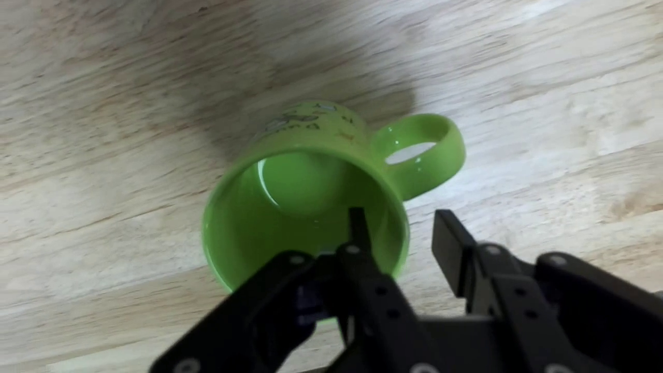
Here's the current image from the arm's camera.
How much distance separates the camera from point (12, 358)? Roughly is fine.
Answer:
0.32 m
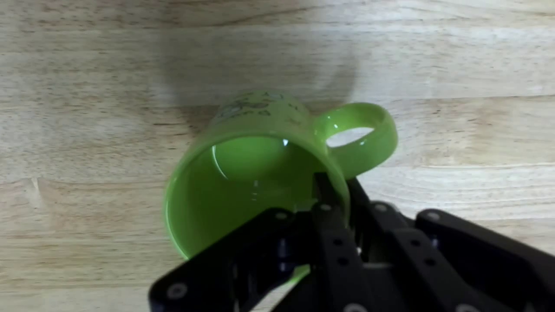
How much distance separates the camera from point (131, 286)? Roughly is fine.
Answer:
0.28 m
